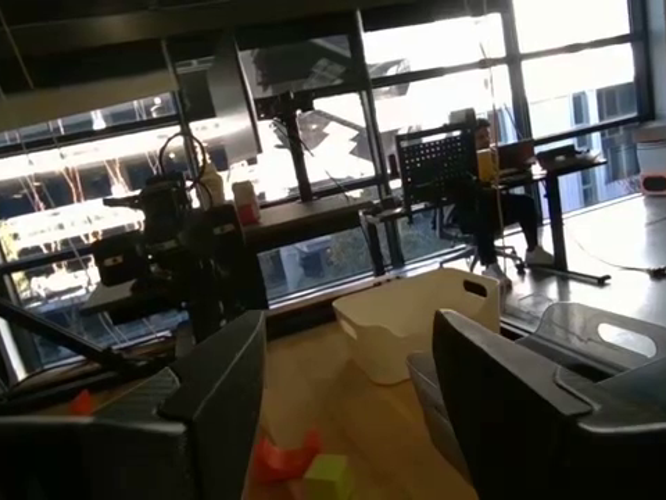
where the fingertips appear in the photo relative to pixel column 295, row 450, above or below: above
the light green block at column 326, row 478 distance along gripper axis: 17.8 cm
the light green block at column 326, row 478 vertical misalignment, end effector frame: 24.3 cm down
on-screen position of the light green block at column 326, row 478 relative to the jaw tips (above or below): below
